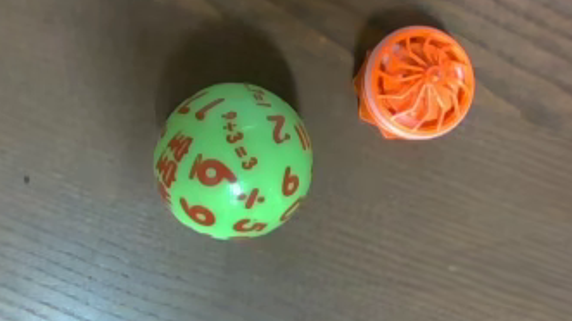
Comparing how far point (x=382, y=119) and point (x=569, y=125) are from the camera, the farther is point (x=569, y=125).
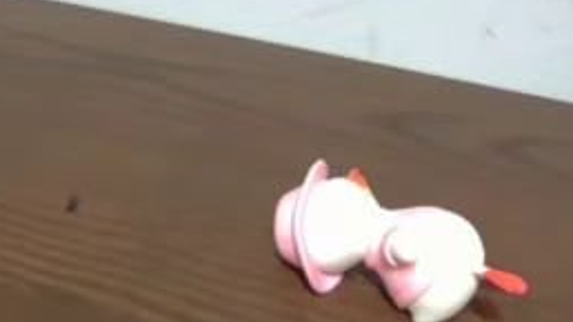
Comparing how far point (x=398, y=263) and point (x=38, y=47) are from the camera, the farther is point (x=38, y=47).
